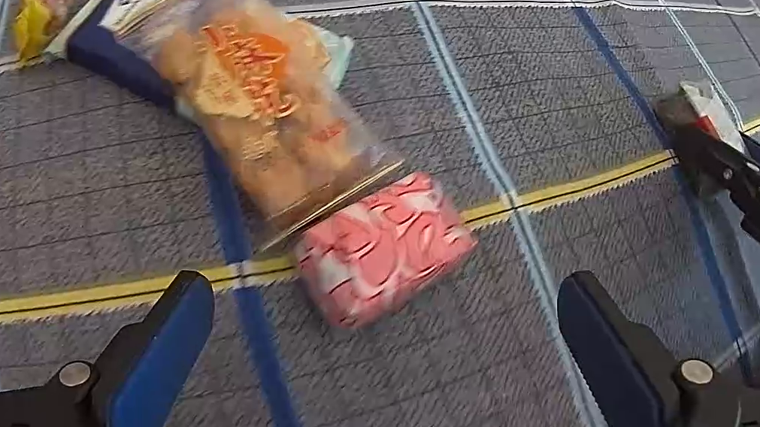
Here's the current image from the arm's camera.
[request] To slide the dark blue packet at (120, 37) horizontally in the image until it touches the pink patterned packet at (383, 258), which way does the dark blue packet at (120, 37) move, right or left?
Options: left | right
[reply] right
[request] Sweeping a vertical line from the image's left edge toward its right, would it reach the pink patterned packet at (383, 258) before the dark blue packet at (120, 37)?
Options: no | yes
[reply] no
